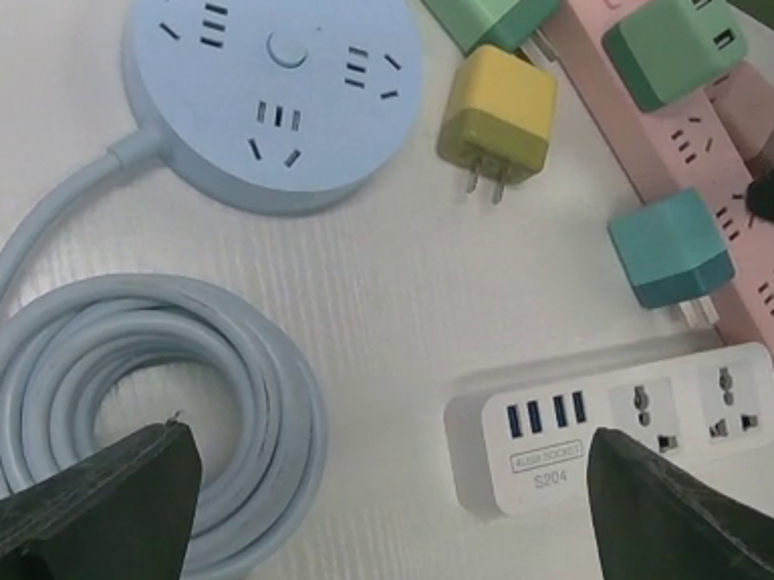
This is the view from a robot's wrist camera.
### I'm about to grab the yellow plug located at column 496, row 127. How wide is it? (in cm) Answer in a sentence.
I'd estimate 4.4cm.

### For my lab report, what is the width of the teal plug located at column 672, row 248? (in cm) Tell me briefly.
Maybe 4.5cm.

### Need to know the nearer one: the round blue socket hub located at column 273, row 53 or the teal plug located at column 672, row 248. Answer in a sentence.
The round blue socket hub is nearer the lens.

